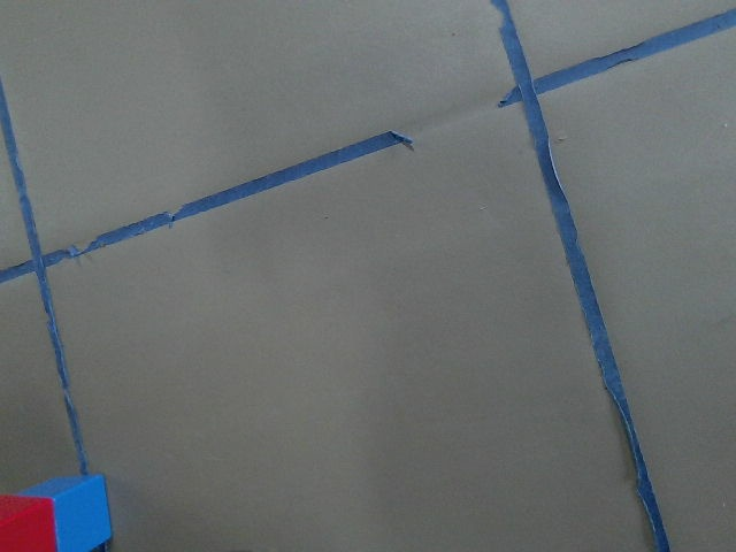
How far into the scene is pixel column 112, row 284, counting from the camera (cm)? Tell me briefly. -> Maybe 41.6 cm.
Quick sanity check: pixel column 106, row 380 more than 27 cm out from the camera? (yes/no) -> Yes.
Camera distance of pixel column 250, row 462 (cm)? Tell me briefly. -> Close to 38.5 cm.
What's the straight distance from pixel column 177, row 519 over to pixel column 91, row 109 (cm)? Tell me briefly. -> Roughly 32.5 cm.
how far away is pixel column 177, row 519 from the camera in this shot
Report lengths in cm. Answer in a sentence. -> It's 40.0 cm away.
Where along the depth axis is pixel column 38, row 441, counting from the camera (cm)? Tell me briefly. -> About 43.2 cm.
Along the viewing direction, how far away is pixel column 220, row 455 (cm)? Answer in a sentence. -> That's 39.1 cm.
